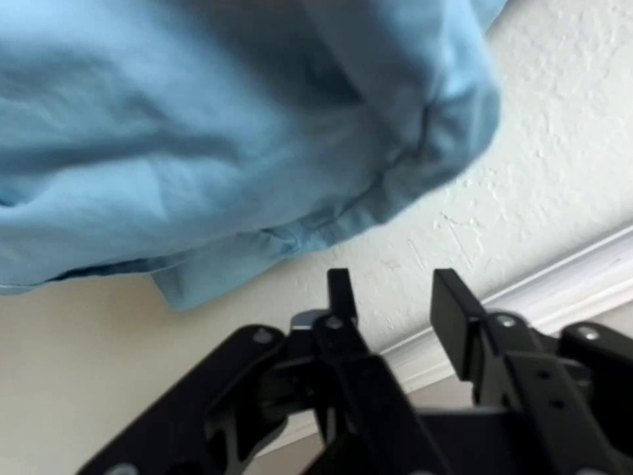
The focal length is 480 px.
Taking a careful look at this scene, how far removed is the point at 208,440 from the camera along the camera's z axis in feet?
0.291

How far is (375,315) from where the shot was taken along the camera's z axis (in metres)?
0.292

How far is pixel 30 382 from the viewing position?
65.4cm

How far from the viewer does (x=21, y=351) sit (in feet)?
2.240

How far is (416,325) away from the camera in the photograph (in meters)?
0.273

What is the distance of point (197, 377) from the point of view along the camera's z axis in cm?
10.3

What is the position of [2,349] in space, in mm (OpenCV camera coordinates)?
(-482, 173, 735)

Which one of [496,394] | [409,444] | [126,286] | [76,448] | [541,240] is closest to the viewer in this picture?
[409,444]

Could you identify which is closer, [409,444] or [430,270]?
[409,444]

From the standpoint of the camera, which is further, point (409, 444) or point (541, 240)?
point (541, 240)

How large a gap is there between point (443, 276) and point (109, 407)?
46.1cm

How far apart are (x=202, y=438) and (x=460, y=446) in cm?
4.7

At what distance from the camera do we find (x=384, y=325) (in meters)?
0.286

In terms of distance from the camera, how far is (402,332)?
279 mm

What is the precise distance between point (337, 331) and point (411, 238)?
165 mm

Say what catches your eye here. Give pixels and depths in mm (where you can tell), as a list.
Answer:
- crumpled blue cloth (200,179)
- wall (595,119): 220 mm

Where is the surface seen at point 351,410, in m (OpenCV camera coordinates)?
(0.006, 0.031, 0.088)

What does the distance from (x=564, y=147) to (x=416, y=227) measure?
85 millimetres
